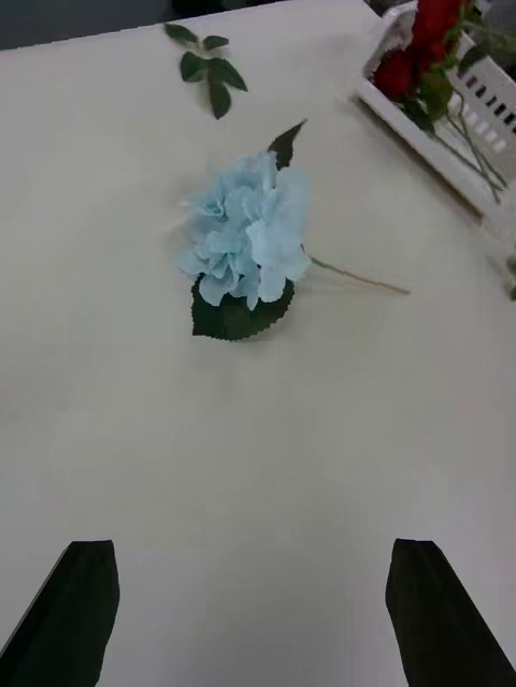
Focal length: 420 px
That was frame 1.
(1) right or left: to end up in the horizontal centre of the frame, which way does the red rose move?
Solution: left
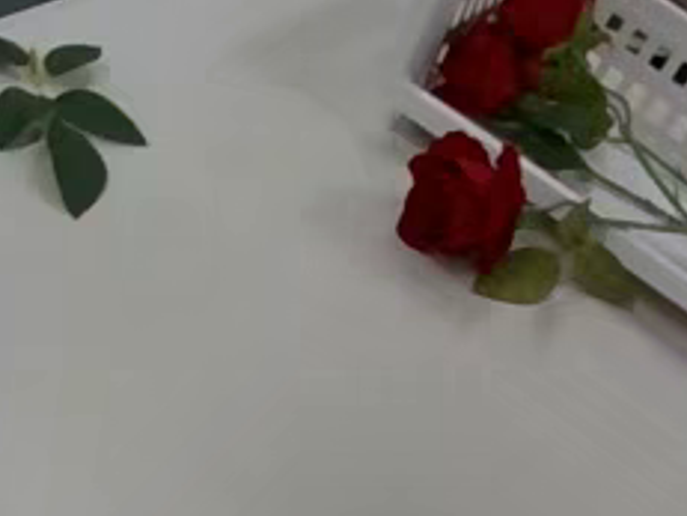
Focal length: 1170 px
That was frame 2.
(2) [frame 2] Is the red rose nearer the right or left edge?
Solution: right
